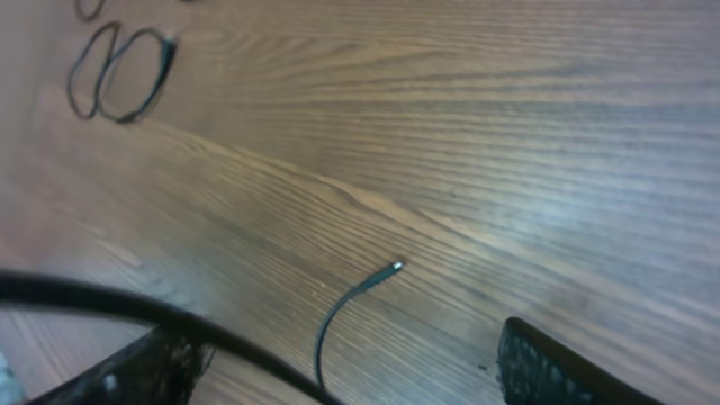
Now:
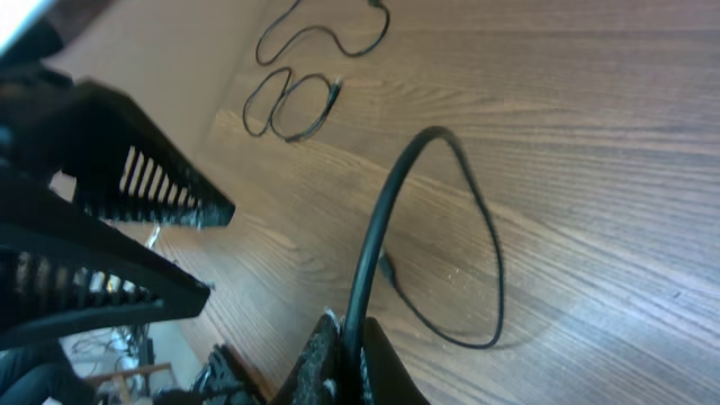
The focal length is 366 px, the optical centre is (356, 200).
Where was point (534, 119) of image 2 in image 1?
[403, 69]
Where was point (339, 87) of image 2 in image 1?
[173, 44]
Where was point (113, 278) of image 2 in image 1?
out of view
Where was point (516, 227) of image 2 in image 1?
[390, 222]
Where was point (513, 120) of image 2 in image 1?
[378, 73]
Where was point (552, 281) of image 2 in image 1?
[436, 293]
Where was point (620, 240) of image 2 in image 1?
[514, 231]
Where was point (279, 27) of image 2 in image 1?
out of view
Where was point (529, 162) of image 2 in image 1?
[399, 130]
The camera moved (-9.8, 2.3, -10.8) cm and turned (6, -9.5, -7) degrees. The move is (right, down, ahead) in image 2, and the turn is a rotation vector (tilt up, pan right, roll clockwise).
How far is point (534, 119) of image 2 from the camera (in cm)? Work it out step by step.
In image 1: (403, 69)
Lens distortion: small
Without the rotation = (403, 69) rotated by (-6, 9.5, 7) degrees = (478, 117)
Parallax in x = 478 - 534 = -56 px
Pixels from centre = 478 - 356 = 122 px
Depth = (focal length * move right - pixels from centre * move ahead) / parallax = (366 * (-9.8) - 122 * (-10.8)) / (-56) = (-3586.8 - (-1317.6)) / (-56) = -2269.2 / (-56) = 40.5 cm
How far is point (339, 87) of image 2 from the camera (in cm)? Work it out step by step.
In image 1: (173, 44)
Lens distortion: small
Without the rotation = (173, 44) rotated by (-6, 9.5, 7) degrees = (265, 80)
Parallax in x = 265 - 339 = -74 px
Pixels from centre = 265 - 356 = -91 px
Depth = (focal length * move right - pixels from centre * move ahead) / parallax = (366 * (-9.8) - (-91) * (-10.8)) / (-74) = (-3586.8 - 982.8) / (-74) = -4569.6 / (-74) = 61.8 cm
